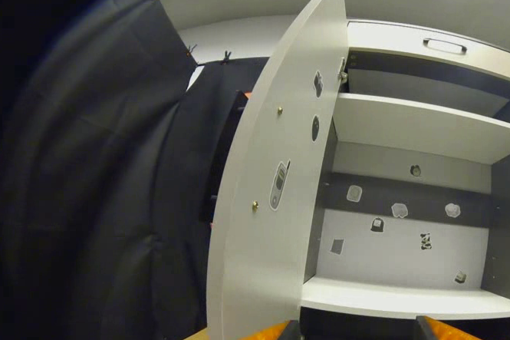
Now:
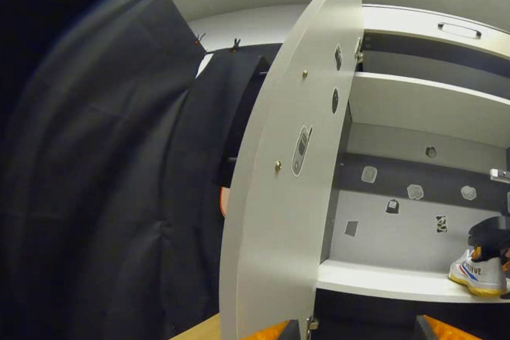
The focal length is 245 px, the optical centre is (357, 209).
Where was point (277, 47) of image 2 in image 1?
[264, 62]
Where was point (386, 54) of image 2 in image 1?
[371, 72]
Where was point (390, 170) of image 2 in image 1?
[375, 189]
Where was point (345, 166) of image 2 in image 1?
[330, 186]
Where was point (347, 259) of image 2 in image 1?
[332, 276]
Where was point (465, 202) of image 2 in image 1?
[449, 219]
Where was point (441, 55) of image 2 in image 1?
[425, 73]
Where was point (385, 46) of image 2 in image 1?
[370, 64]
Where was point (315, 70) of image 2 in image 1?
[295, 98]
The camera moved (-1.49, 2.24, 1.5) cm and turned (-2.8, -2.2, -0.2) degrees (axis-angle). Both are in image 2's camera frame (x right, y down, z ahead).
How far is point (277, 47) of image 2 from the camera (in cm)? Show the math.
Match in image 1: (264, 62)
Lens distortion: too large to triangulate
Depth ≈ 87.8 cm
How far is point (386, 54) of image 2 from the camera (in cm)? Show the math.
Match in image 1: (371, 72)
Lens distortion: too large to triangulate
Depth ≈ 50.8 cm
